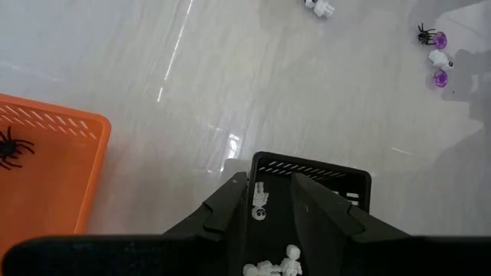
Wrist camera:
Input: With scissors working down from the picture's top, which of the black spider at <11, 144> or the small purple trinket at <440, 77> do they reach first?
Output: The small purple trinket.
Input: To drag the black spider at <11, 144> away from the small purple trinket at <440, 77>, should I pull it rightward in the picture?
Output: No.
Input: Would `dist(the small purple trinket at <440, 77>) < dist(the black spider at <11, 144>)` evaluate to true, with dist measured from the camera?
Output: No.
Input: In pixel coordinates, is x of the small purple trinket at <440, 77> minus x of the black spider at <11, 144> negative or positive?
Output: Positive.
